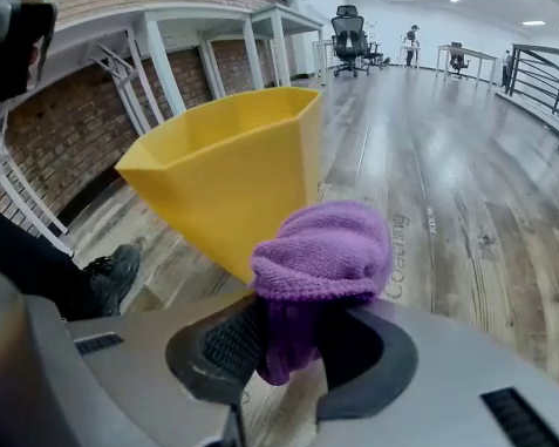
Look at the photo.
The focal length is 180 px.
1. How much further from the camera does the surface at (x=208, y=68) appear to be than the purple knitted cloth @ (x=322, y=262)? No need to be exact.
1.07 m
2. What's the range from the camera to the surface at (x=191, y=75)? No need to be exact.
1.12 m
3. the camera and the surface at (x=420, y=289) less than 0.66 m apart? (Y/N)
Y
